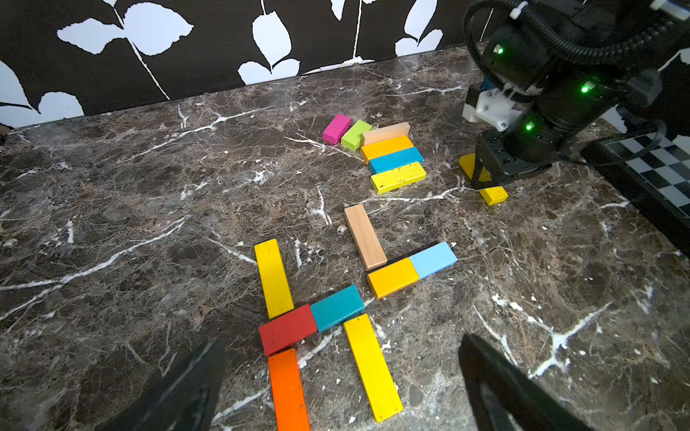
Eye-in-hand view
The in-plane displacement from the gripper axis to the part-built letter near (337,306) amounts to 0.1cm left and 13.4cm down.
